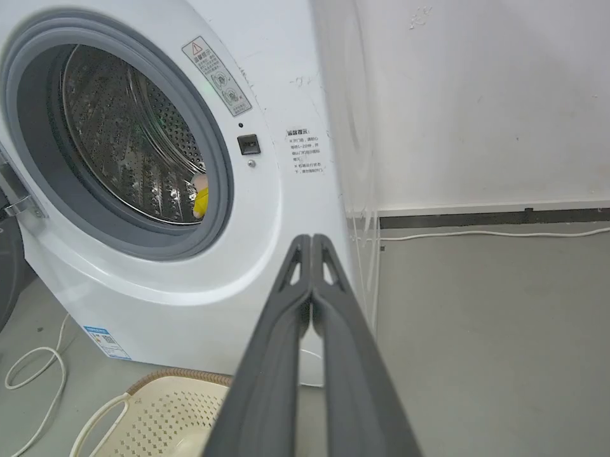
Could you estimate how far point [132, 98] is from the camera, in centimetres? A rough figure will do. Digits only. 55
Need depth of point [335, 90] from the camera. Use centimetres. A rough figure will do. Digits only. 30
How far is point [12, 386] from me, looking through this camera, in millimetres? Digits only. 749
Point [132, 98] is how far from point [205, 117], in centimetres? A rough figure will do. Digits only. 32
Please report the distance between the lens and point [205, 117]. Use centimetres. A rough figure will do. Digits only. 34
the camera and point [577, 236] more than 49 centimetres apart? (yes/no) yes
